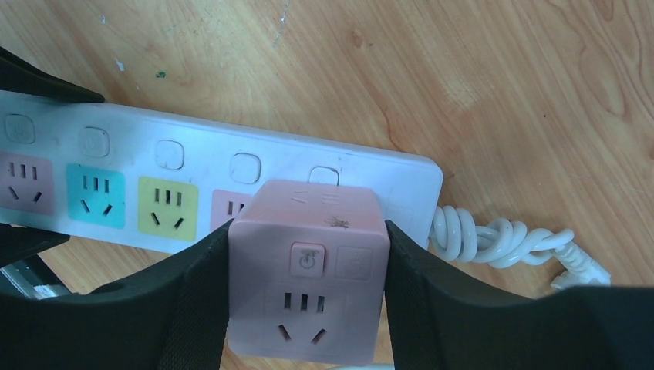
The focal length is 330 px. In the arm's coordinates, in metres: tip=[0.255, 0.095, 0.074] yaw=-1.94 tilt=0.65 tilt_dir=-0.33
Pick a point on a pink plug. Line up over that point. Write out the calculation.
Pink plug: at (309, 243)
Going straight down, the gripper lands at: (310, 226)
Gap right in the picture ≈ 0.003 m
Gap up in the picture ≈ 0.004 m
Picture right, in the arm's axes = (cos(yaw), sin(yaw)) = (cos(-1.94), sin(-1.94)) = (-0.361, -0.933)
Picture up, in the arm's axes = (-sin(yaw), cos(yaw)) = (0.933, -0.361)
Move = gap right * picture right + gap up * picture up = 0.003 * (-0.361, -0.933) + 0.004 * (0.933, -0.361) = (0.003, -0.004) m
New position = tip + move = (0.255, 0.095) + (0.003, -0.004) = (0.258, 0.091) m
Length of the move = sqrt(0.003^2 + (-0.004)^2) = 0.005 m
Lined up before moving (within 0.02 m)? 0.005 < 0.02, so yes
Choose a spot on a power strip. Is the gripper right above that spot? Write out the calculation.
Power strip: at (123, 175)
Going straight down, the gripper lands at: (310, 226)
Gap right in the picture ≈ -0.105 m
Gap up in the picture ≈ 0.016 m
Picture right, in the arm's axes = (cos(yaw), sin(yaw)) = (cos(-1.94), sin(-1.94)) = (-0.361, -0.933)
Picture up, in the arm's axes = (-sin(yaw), cos(yaw)) = (0.933, -0.361)
Move = gap right * picture right + gap up * picture up = -0.105 * (-0.361, -0.933) + 0.016 * (0.933, -0.361) = (0.053, 0.092) m
New position = tip + move = (0.255, 0.095) + (0.053, 0.092) = (0.308, 0.187) m
Length of the move = sqrt(0.053^2 + 0.092^2) = 0.106 m
Lined up (within 0.02 m)? 0.106 >= 0.02, so no
